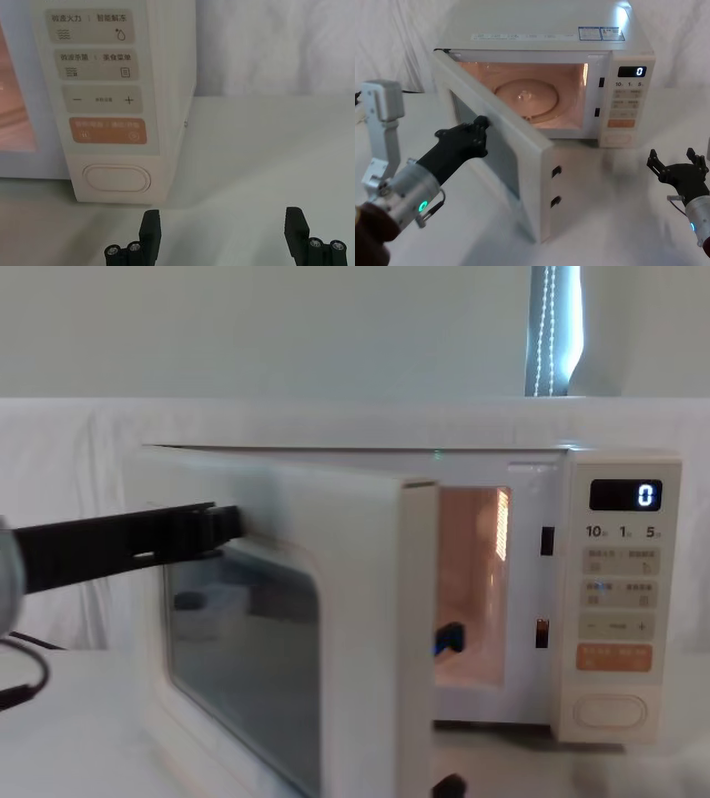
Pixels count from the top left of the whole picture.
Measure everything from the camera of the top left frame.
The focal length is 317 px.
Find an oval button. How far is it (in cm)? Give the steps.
Pixel: (117, 180)
Edges: (84, 177), (149, 180)
Size in pixels = sqrt((149 - 84)**2 + (180 - 177)**2) = 65 px
Real size ~ 5.6 cm
Distance = focal length * real size / size in pixels = 317 * 5.6 / 65 = 27.3 cm
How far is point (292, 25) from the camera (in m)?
0.54
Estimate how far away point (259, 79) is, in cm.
58.3
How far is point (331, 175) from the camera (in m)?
0.33
